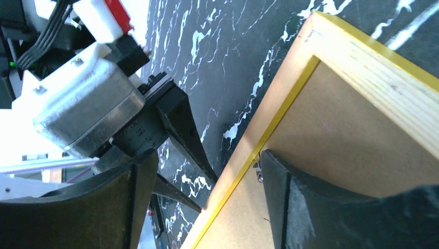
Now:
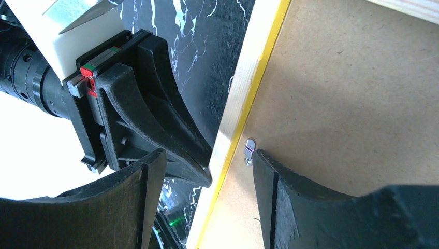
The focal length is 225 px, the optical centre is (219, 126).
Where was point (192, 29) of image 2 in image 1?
[198, 64]
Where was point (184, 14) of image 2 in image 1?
[196, 50]
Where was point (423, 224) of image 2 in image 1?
on the gripper
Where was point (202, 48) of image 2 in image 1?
[201, 79]
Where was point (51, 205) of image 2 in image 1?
on the gripper
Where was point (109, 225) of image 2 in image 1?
on the gripper
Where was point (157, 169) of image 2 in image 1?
on the gripper
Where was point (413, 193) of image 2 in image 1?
on the gripper
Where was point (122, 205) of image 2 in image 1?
on the gripper
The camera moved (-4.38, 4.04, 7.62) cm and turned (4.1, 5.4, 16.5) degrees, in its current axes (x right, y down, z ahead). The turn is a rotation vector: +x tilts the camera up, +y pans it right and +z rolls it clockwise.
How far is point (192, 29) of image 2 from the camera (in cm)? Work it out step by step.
Match in image 1: (198, 64)
Lens distortion: small
With the camera's turn undone = (198, 64) rotated by (-4.1, -5.4, -16.5) degrees = (163, 91)
Disparity in y = 91 − 29 = 62 px
Pixels from centre = 91 − 126 = -35 px
Depth = (focal length × move down − pixels from centre × move ahead) / disparity = (225 × 4.04 − (-35) × 7.62) / 62 = (909 − (-266.7)) / 62 = 1175.7 / 62 = 19.0 cm
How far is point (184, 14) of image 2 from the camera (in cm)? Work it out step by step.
Match in image 1: (196, 50)
Lens distortion: small
With the camera's turn undone = (196, 50) rotated by (-4.1, -5.4, -16.5) degrees = (157, 79)
Disparity in y = 79 − 14 = 65 px
Pixels from centre = 79 − 126 = -47 px
Depth = (focal length × move down − pixels from centre × move ahead) / disparity = (225 × 4.04 − (-47) × 7.62) / 65 = (909 − (-358.14)) / 65 = 1267.14 / 65 = 19.5 cm
